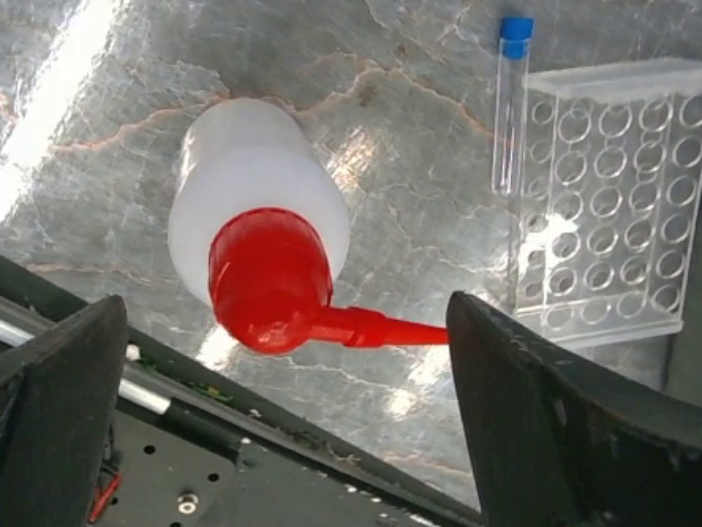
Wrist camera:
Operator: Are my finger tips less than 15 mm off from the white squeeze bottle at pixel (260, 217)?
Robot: No
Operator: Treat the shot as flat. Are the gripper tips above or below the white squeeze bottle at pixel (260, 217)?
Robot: Below
